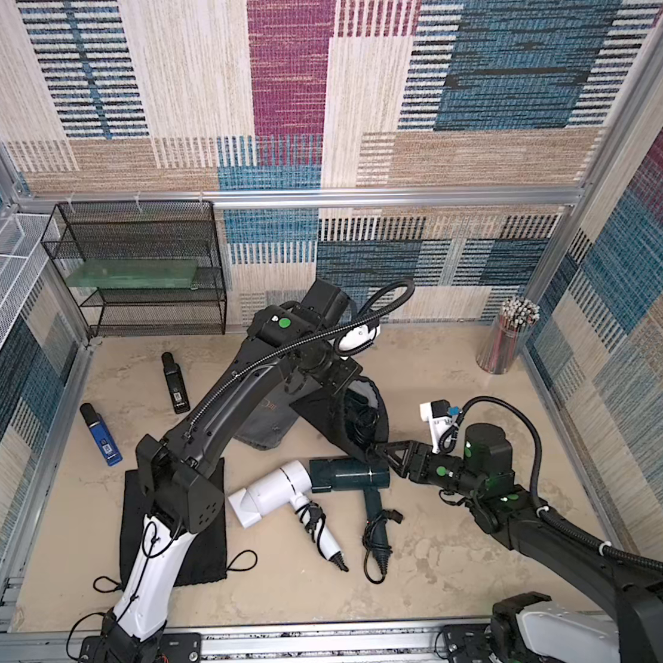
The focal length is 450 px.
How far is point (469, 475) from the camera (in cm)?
71.8
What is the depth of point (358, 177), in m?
0.946
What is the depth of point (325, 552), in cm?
83.8
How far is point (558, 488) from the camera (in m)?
0.943
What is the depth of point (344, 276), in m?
1.163
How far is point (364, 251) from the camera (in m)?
1.098
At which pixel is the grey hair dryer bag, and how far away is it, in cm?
(264, 426), 102.8 cm
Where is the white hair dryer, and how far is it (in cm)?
(269, 488), 89.1 cm
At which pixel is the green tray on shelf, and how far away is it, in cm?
(139, 273), 108.5 cm
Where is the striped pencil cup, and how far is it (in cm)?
(498, 353), 108.0 cm
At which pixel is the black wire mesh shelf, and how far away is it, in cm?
(130, 267), 108.9 cm
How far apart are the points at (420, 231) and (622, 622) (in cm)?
84.5
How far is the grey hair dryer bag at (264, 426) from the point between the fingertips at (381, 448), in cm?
29.2
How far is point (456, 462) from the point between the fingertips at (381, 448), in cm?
14.3
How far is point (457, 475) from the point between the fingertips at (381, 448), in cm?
15.3
